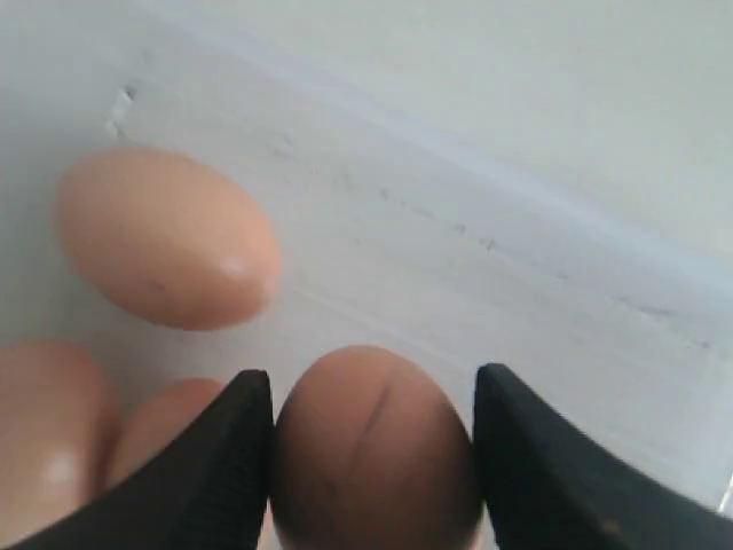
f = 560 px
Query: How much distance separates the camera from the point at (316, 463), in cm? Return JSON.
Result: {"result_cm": 9.8}
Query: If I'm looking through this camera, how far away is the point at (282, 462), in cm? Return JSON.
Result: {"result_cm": 10.4}
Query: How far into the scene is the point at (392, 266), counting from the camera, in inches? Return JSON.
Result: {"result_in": 7.3}
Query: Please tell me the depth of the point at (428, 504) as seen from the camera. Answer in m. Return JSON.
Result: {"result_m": 0.095}
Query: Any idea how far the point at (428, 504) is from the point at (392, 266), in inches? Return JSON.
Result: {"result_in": 3.9}
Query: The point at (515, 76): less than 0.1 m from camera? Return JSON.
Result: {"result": false}
